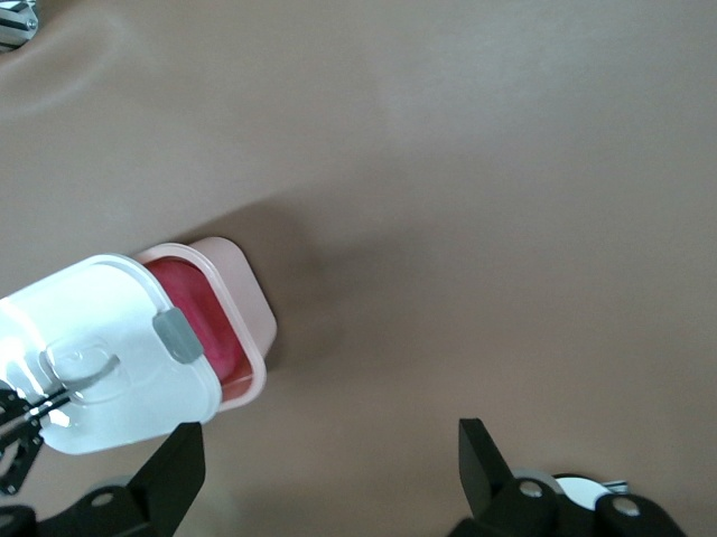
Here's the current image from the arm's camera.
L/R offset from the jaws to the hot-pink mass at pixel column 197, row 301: Left 0.182m.
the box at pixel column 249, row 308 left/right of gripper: Left.
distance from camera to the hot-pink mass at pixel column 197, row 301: 0.519m.
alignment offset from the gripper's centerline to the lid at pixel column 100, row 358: Left 0.283m, down 0.078m.
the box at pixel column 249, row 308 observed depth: 0.588m.
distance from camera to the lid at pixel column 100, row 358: 0.489m.
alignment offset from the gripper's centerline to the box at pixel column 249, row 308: Left 0.137m, down 0.041m.
